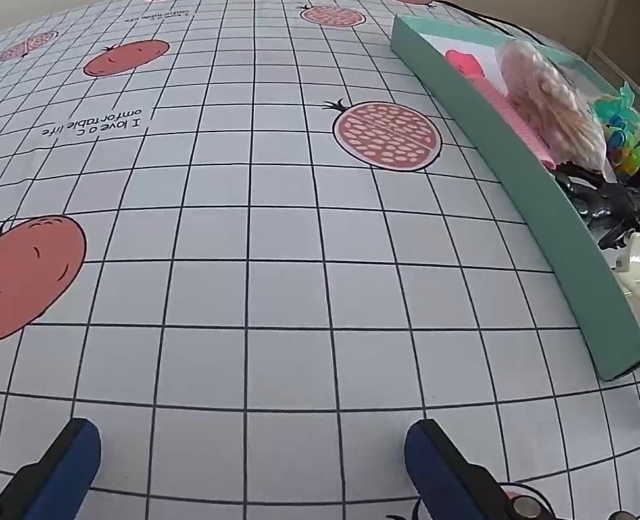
How far is point (168,257) from point (414,40)? Answer in mm.
Approx. 236 mm.
Measure how much further back point (414,40) is relative to point (214,276). Answer in mm.
Approx. 114 mm.
camera to point (426,294) longer than camera to point (148,377)? Answer yes or no.
Yes.
What distance separates point (426,294) from point (364,469)? Answer in mm.
Approx. 70 mm.
Point (364,469) vs point (179,283): is the first one nearer the camera? Answer yes or no.
Yes.
